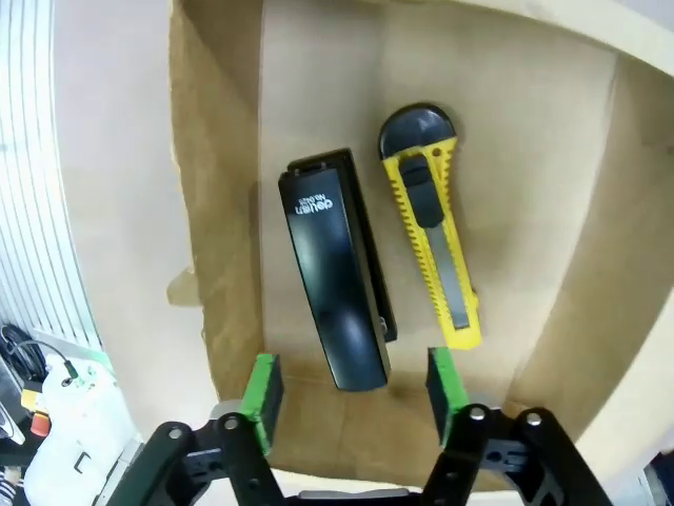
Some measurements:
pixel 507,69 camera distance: 15.2cm
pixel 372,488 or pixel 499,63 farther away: pixel 372,488
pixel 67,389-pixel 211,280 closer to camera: pixel 211,280
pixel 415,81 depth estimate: 16.3cm
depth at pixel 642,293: 12.4cm
